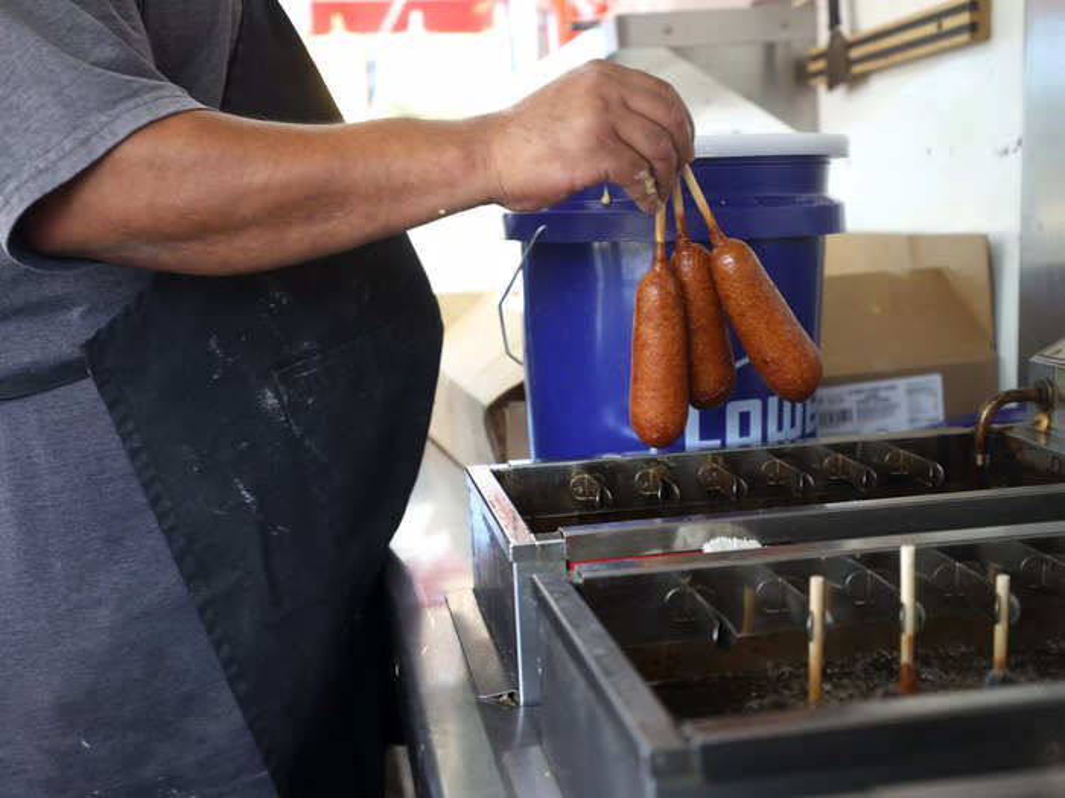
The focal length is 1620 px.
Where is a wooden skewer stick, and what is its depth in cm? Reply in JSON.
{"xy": [907, 619], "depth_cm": 101.5}
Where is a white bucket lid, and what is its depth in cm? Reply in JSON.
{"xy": [770, 145], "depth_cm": 142.1}
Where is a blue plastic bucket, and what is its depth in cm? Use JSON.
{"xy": [613, 268], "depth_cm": 141.4}
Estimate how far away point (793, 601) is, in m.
1.073
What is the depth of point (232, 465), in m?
1.217
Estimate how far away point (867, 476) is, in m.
1.346
